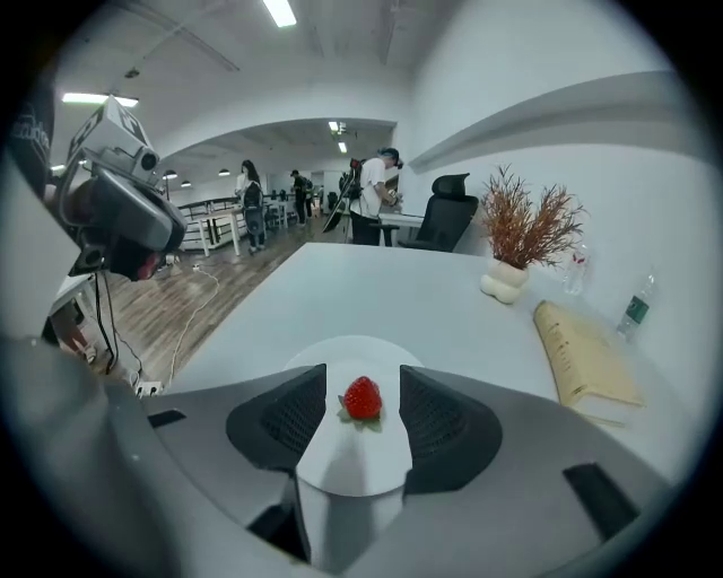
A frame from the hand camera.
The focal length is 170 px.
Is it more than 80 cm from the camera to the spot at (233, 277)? yes
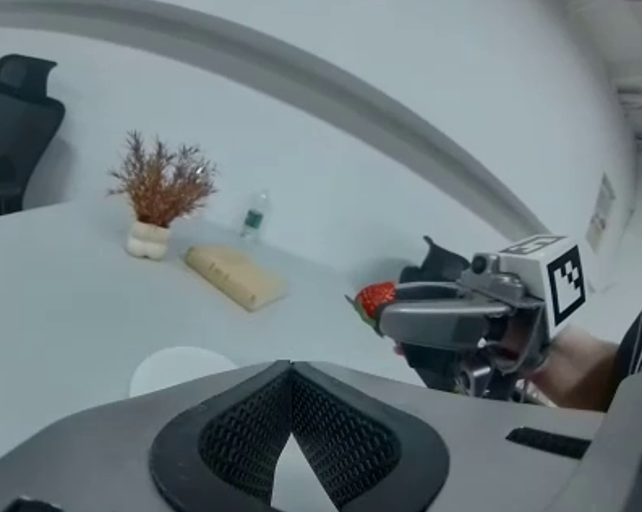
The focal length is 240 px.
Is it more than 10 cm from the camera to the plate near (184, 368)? yes
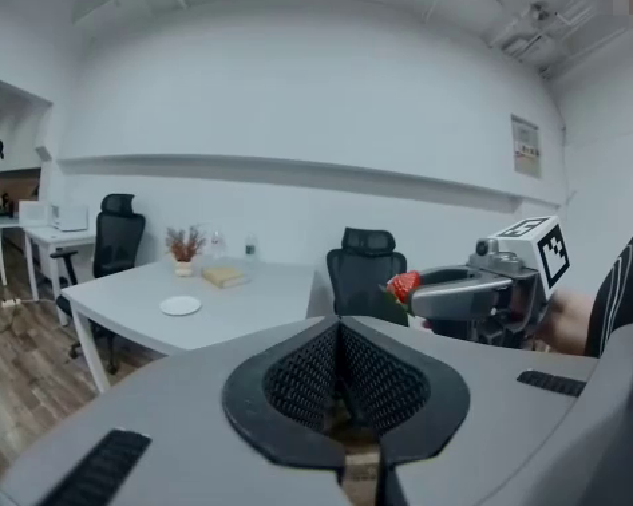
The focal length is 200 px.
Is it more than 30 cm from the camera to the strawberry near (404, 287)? no
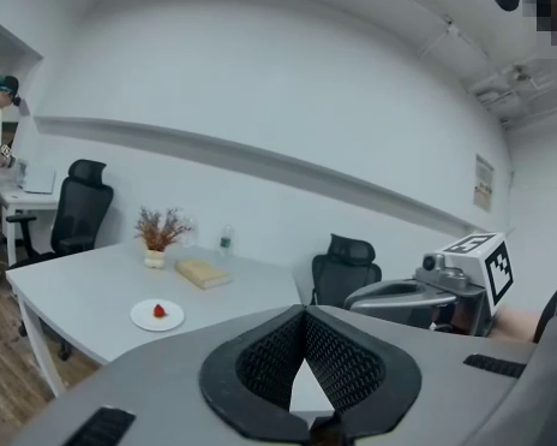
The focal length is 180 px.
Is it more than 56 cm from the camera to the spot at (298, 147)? yes
